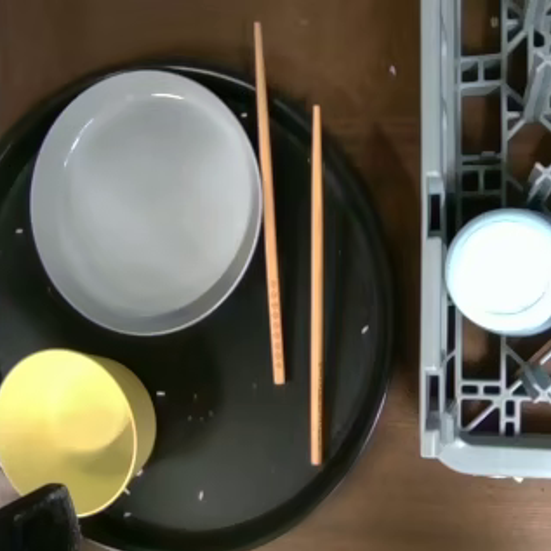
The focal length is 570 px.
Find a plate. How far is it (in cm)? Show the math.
Position in the image: (146, 179)
Edge pixels: (129, 71), (162, 332)
Apparent span = sqrt((162 - 129)^2 + (332 - 71)^2) = 263 px
Actual span: about 18.9 cm
Depth = focal length * actual span / apparent span = 570 * 18.9 / 263 = 41.0 cm
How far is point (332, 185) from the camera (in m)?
0.386
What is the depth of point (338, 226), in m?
0.389
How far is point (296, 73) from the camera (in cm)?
39.8
